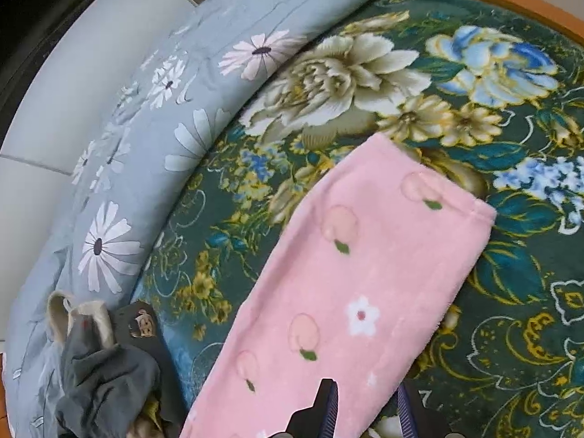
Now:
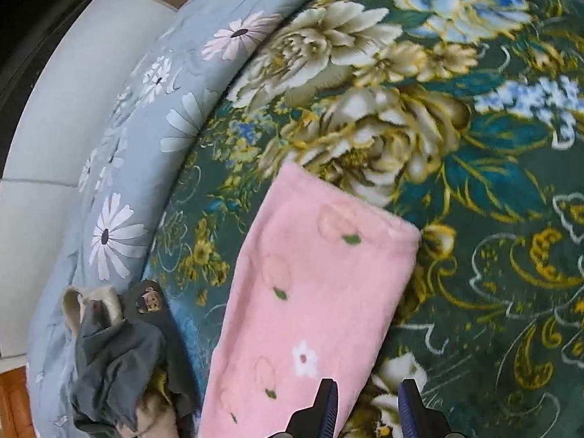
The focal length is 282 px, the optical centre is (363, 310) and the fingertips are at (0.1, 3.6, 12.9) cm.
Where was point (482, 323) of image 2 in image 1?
[474, 393]
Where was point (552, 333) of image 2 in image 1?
[533, 403]
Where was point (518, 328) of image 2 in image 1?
[504, 398]
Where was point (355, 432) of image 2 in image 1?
out of view
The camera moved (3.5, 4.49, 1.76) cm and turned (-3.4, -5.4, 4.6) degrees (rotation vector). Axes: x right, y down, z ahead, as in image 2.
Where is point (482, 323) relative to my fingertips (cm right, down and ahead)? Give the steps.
Match in image 1: (474, 393)
Lens distortion: too large to triangulate
Depth by eye ≈ 22.9 cm
Right of the camera ≈ 10.3 cm
Down from the camera ≈ 1.1 cm
Offset = (right, down, depth) - fingertips = (10.3, 1.1, 22.9) - (0.1, 3.6, 12.9) = (10.2, -2.5, 10.0) cm
Between the fingers? no
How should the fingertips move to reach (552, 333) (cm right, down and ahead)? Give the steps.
Match in image 1: (533, 403)
Lens distortion: too large to triangulate
Depth by eye ≈ 20.5 cm
Right of the camera ≈ 16.5 cm
Down from the camera ≈ 2.0 cm
Offset = (right, down, depth) - fingertips = (16.5, 2.0, 20.5) - (0.1, 3.6, 12.9) = (16.4, -1.6, 7.6) cm
Between the fingers? no
